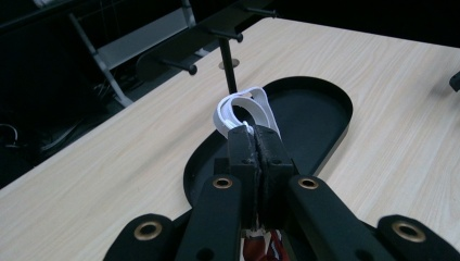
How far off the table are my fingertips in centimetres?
20.0 cm

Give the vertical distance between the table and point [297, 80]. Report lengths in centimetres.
2.4 cm

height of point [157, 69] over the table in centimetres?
18.6 cm

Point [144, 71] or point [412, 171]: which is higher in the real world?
point [144, 71]

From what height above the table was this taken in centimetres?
28.7 cm

